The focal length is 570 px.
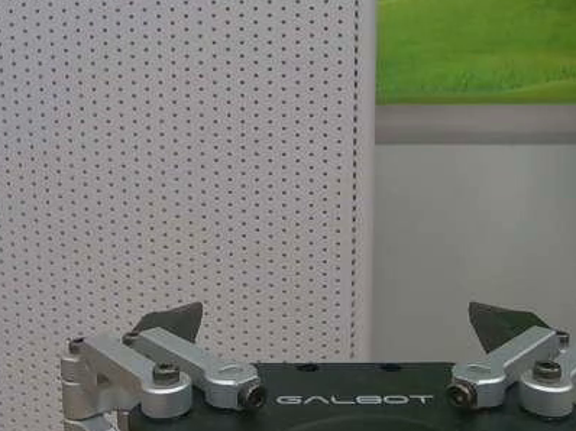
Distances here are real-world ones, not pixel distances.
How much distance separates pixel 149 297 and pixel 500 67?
84.7 centimetres

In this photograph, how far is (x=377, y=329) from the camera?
4.241ft

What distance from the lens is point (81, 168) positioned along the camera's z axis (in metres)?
0.74

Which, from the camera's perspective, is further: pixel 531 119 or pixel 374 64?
pixel 531 119

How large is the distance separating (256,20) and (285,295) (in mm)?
348

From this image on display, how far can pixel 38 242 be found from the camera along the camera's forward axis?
767mm

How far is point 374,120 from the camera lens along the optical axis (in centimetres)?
70.4

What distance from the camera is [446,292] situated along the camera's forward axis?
4.153 feet

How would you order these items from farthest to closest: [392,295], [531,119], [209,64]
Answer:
[392,295]
[531,119]
[209,64]

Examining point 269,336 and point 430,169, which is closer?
point 269,336

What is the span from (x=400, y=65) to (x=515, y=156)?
0.31 m

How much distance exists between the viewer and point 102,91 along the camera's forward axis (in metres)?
0.72

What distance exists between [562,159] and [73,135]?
96.7 cm

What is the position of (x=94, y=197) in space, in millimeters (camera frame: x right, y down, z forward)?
(-250, -24, 747)

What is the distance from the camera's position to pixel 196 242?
744 mm

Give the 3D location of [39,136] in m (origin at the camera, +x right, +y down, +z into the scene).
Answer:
(-0.319, -0.102, 0.738)

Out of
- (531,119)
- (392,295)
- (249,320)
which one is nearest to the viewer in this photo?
(249,320)

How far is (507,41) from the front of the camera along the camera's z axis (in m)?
1.15

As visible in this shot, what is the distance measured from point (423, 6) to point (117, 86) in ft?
2.33

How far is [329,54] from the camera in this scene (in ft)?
2.23

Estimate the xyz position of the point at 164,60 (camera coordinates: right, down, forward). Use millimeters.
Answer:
(-153, -193, 703)

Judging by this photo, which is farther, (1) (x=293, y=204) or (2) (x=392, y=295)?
(2) (x=392, y=295)

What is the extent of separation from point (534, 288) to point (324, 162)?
765 millimetres
